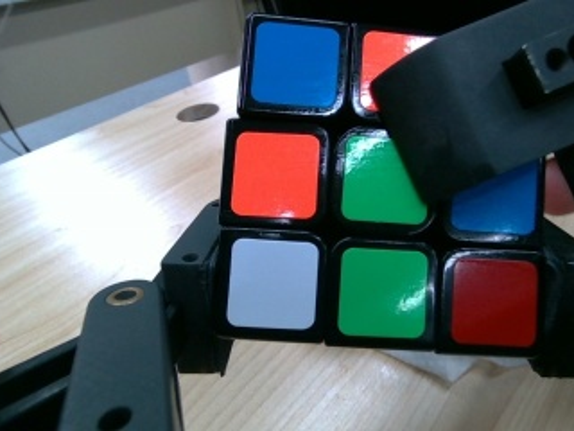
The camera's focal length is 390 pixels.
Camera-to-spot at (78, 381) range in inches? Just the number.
2.2
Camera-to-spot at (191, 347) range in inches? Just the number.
3.1
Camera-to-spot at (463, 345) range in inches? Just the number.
2.8
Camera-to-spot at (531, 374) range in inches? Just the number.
6.7
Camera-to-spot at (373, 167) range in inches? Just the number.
2.8
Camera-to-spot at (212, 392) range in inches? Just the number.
7.5
